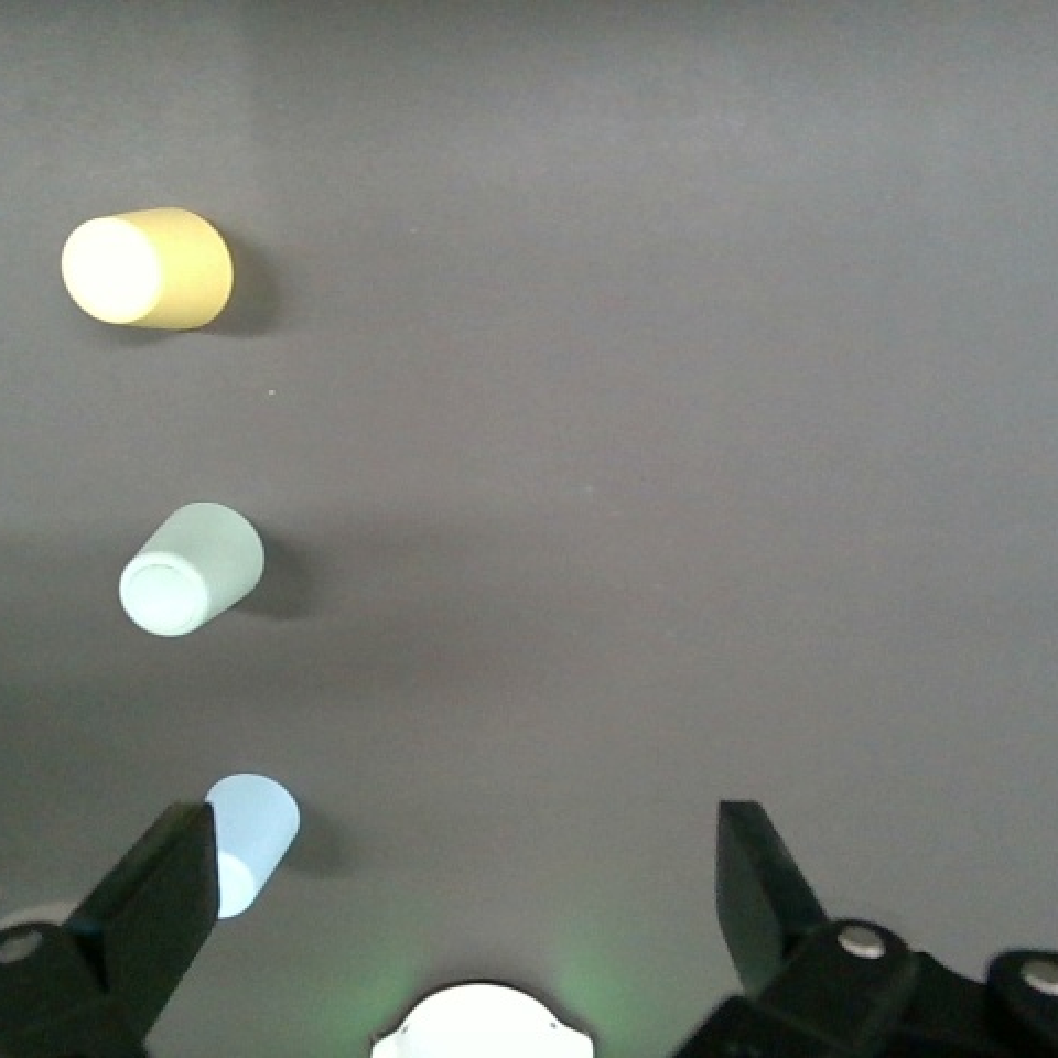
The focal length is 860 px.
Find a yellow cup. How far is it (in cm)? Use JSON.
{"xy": [150, 265], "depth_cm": 47.0}
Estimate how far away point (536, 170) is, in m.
0.525
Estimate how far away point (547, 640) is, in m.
0.621
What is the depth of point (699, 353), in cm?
55.6
